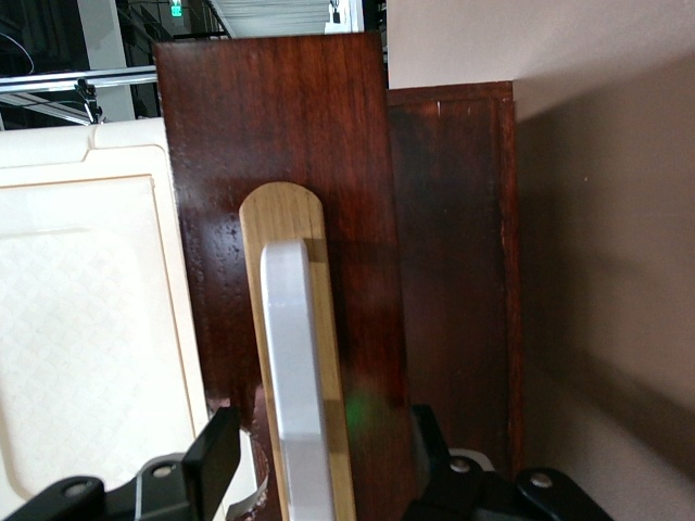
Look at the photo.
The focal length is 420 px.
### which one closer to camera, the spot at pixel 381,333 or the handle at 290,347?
That's the handle at 290,347.

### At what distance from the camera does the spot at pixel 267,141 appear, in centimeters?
I'd estimate 14.9 centimeters.

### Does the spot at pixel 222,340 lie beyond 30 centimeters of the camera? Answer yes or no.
no

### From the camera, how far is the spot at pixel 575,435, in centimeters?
It's roughly 24.7 centimeters from the lens.

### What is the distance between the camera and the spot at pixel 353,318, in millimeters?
I'd estimate 163 millimeters.

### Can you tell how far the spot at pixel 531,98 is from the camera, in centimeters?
That's 25.4 centimeters.

